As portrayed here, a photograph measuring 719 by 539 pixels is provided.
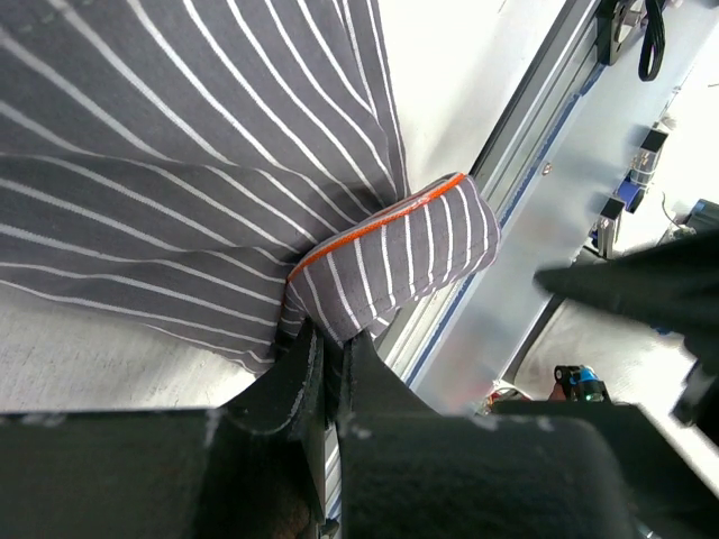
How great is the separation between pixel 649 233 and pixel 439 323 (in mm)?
768

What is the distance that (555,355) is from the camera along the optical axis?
0.968 m

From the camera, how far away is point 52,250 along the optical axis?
0.085m

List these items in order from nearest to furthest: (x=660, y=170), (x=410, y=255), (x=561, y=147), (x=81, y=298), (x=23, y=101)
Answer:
(x=23, y=101), (x=81, y=298), (x=410, y=255), (x=561, y=147), (x=660, y=170)

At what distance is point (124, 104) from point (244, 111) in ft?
0.088

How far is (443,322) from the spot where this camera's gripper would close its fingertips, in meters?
0.196

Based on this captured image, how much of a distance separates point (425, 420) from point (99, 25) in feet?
0.261

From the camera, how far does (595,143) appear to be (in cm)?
42.7

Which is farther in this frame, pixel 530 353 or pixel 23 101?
pixel 530 353

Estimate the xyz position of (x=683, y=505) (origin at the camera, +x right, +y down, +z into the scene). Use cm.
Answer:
(11.4, 8.1, 15.3)

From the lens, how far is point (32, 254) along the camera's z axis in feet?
0.274

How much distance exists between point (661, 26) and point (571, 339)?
772mm

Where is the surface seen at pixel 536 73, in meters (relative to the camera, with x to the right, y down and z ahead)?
(0.106, -0.119, 0.259)

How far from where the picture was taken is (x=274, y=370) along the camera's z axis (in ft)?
0.316

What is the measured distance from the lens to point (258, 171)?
111mm

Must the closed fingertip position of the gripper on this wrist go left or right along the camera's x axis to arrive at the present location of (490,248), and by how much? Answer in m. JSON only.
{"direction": "right", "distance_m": 0.049}

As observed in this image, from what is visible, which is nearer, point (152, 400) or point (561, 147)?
point (152, 400)

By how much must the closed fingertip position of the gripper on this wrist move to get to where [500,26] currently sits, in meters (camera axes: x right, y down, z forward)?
(0.064, -0.120, 0.032)

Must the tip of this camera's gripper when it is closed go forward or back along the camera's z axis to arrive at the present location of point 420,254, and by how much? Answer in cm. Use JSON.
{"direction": "back", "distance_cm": 2.0}

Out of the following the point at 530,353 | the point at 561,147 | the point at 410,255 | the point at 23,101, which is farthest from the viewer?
the point at 530,353

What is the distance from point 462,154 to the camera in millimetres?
214

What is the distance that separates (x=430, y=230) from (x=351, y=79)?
4.7cm

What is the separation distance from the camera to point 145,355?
12.4 cm

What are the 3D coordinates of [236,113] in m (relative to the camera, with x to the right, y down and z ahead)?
(-0.027, -0.036, 0.098)

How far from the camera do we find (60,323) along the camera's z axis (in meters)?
0.100

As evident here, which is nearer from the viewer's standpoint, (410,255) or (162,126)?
(162,126)

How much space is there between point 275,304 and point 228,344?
18 mm
